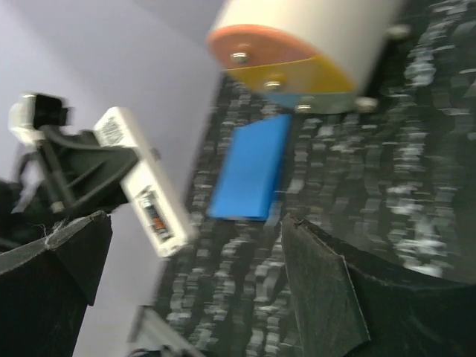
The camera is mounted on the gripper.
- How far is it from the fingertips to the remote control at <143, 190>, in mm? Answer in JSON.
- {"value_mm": 148}
